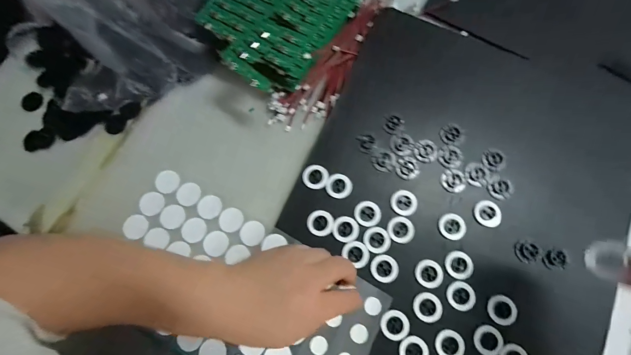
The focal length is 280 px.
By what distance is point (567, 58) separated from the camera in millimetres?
394

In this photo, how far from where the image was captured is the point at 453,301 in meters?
0.293

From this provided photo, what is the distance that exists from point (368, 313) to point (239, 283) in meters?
0.140

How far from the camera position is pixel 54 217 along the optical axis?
0.323 metres

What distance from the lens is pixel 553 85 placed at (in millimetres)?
404

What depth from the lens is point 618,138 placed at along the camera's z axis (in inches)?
13.88

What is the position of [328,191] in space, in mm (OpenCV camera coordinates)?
(15, 17, 322)

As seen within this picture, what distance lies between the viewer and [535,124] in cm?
42.2

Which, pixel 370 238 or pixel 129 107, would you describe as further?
pixel 129 107

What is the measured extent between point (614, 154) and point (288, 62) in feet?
1.401

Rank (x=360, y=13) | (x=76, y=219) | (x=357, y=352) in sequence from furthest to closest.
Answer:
(x=360, y=13) → (x=76, y=219) → (x=357, y=352)

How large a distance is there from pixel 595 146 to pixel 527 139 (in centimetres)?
7.7

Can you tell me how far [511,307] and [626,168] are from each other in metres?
0.238

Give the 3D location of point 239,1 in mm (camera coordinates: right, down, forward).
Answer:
(-89, -207, 326)

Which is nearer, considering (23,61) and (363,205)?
(363,205)

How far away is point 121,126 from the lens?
1.133 ft

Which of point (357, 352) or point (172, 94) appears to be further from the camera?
point (172, 94)

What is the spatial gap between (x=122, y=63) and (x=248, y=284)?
0.290 meters

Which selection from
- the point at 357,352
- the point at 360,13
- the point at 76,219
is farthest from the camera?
the point at 360,13

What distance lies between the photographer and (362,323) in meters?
0.292

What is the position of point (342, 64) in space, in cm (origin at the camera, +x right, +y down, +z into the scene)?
(3.5, -14.7, 36.2)

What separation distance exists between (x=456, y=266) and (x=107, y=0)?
0.473 metres

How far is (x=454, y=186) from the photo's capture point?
32.1 centimetres
